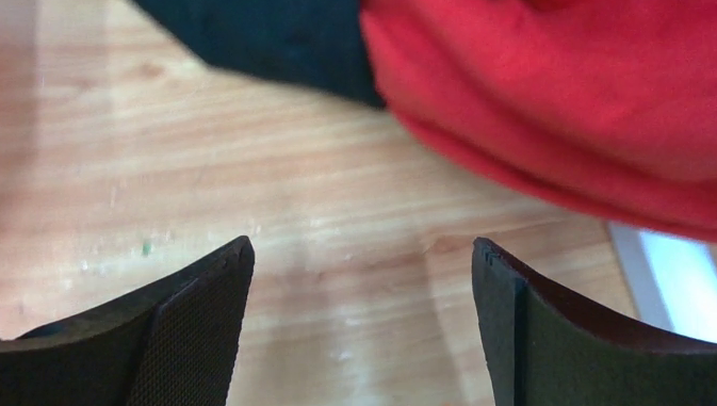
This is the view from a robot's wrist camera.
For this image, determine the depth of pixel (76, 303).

Roughly 17.8 centimeters.

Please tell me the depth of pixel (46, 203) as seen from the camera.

That's 19.1 centimeters.

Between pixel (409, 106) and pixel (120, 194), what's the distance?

Approximately 12.5 centimeters.

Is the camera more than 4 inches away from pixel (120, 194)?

yes

